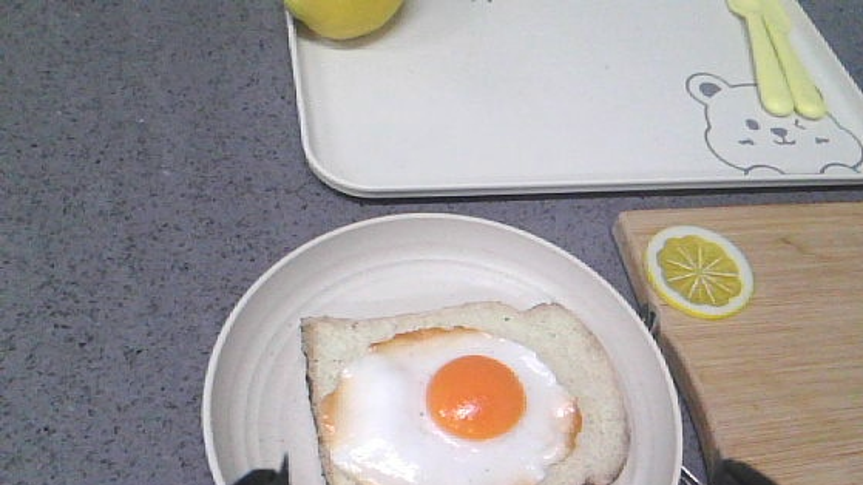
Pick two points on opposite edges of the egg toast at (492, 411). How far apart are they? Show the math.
Actual span ≈ 13.3 cm
Edges: (318, 443), (619, 389)
Span in the image = sqrt((619 - 318)^2 + (443 - 389)^2) = 306 px
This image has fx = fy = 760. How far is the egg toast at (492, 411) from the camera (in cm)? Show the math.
Distance from the camera = focal length * actual span / span in the image = 760 * 13.3 / 306 = 33.0 cm
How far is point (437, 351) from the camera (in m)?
0.326
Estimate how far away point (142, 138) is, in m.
0.394
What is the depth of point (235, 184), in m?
0.389
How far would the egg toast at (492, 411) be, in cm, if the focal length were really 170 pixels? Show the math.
Distance from the camera = focal length * actual span / span in the image = 170 * 13.3 / 306 = 7.4 cm
